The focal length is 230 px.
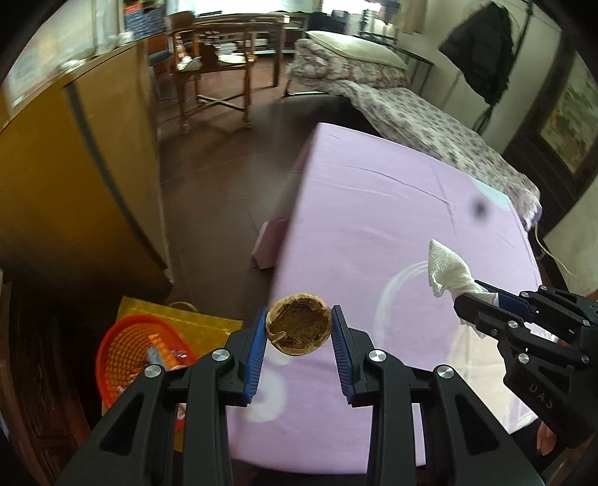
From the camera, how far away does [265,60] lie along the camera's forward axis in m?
2.323

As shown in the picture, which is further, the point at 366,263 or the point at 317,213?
the point at 317,213

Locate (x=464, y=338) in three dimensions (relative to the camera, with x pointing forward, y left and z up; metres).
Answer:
(0.196, -0.184, -0.094)

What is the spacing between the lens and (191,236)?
0.807 metres

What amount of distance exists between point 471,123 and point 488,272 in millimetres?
1646

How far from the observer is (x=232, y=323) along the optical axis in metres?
0.507

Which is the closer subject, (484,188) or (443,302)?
(443,302)

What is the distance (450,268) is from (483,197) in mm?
371

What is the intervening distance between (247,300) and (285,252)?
0.527 m

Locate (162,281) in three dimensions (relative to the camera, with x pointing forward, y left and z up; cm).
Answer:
(64.9, 44.6, -8.9)

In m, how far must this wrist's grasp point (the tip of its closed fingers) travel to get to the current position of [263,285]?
0.629

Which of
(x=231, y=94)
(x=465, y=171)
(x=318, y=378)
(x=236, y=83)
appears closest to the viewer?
(x=318, y=378)

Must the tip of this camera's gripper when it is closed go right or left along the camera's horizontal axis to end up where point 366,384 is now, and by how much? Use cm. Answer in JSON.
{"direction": "right", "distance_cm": 2.3}

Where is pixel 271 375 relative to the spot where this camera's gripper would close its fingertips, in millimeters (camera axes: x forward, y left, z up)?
(36, 22, -62)

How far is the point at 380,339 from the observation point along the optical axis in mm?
191

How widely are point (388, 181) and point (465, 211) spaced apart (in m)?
0.151

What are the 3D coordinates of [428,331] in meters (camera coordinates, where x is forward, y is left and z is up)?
(0.198, -0.130, -0.079)

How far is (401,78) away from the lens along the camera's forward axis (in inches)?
46.94

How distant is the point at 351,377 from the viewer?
0.071 m

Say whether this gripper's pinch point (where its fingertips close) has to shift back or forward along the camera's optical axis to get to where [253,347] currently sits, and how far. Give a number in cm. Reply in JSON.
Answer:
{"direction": "back", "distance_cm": 4.4}

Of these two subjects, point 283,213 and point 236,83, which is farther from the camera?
point 236,83

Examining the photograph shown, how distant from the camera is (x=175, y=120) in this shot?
126.4 centimetres

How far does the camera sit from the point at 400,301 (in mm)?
213

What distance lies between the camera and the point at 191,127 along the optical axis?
3.996 feet

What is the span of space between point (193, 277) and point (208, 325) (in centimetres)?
28.6

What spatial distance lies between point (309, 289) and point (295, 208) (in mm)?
99

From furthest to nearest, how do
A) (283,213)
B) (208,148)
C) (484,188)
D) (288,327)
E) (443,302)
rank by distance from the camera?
(208,148) → (283,213) → (484,188) → (443,302) → (288,327)
